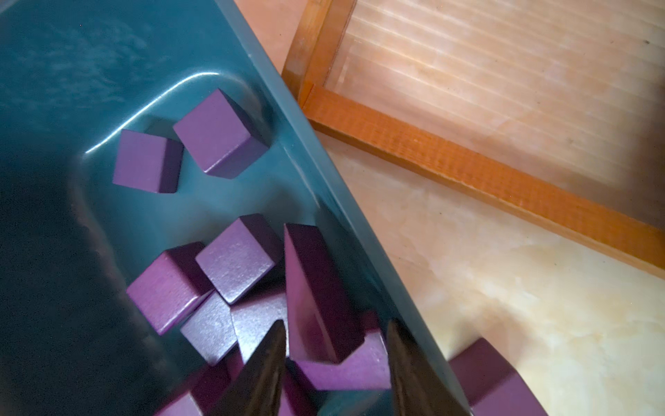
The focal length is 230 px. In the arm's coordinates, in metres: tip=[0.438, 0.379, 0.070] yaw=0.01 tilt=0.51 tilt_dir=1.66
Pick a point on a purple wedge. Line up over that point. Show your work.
Purple wedge: at (317, 288)
Spot straight below the gripper: (335, 333)
Error right in the image ≈ -0.008 m
Error up in the image ≈ 0.016 m
Image right, in the arm's axes = (cos(yaw), sin(yaw)) = (cos(0.01), sin(0.01)) = (1.000, 0.010)
Image up, in the arm's axes = (-sin(yaw), cos(yaw)) = (-0.010, 1.000)
Move = error right × image right + error up × image up = -0.008 × (1.000, 0.010) + 0.016 × (-0.010, 1.000) = (-0.008, 0.016) m
Target = tip + move = (0.438, 0.379) + (-0.008, 0.016) = (0.430, 0.395) m
Distance to move = √((-0.008)² + 0.016²) = 0.018 m
Lined up already (within 0.02 m)? 0.018 < 0.02, so yes
